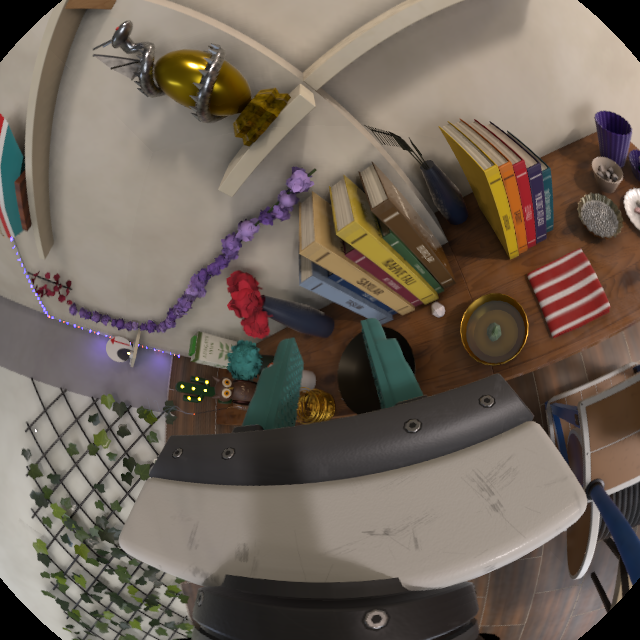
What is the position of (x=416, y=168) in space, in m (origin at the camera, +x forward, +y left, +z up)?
(0.505, -0.240, 0.377)

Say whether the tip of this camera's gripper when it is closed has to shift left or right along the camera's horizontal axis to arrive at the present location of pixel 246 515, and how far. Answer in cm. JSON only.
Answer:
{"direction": "left", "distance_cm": 2.3}

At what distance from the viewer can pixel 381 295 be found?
0.539 m

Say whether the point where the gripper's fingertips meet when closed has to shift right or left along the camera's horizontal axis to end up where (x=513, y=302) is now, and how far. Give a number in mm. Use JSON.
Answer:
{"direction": "right", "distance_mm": 387}

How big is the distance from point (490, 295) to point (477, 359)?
0.137m

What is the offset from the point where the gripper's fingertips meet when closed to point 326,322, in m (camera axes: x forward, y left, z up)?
(0.633, -0.014, 0.006)

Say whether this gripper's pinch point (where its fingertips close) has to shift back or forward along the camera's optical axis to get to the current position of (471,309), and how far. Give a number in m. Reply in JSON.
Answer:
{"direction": "forward", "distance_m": 0.315}

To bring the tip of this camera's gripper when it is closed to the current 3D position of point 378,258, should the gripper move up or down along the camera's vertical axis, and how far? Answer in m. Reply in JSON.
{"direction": "up", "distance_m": 0.125}

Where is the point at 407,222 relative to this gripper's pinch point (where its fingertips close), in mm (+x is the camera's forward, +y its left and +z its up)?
(219, -138, 175)

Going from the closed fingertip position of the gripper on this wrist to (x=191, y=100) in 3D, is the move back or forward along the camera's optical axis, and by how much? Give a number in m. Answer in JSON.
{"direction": "forward", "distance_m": 0.036}

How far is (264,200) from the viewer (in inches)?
18.01

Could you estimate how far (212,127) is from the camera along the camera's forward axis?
29.6 cm

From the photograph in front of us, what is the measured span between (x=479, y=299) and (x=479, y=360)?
5.09 inches

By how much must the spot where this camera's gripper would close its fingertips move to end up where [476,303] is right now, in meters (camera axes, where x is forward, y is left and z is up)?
(0.307, -0.329, 0.049)

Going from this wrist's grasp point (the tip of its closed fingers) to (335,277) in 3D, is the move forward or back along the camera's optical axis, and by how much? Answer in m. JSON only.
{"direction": "forward", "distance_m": 0.339}

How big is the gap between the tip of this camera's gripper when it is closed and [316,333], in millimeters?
629

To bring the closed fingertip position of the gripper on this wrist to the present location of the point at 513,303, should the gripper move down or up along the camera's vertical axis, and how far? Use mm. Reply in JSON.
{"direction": "up", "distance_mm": 48}

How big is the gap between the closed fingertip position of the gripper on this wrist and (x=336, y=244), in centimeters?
31.1

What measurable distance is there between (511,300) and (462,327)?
0.124 meters

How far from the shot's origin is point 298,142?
0.347m
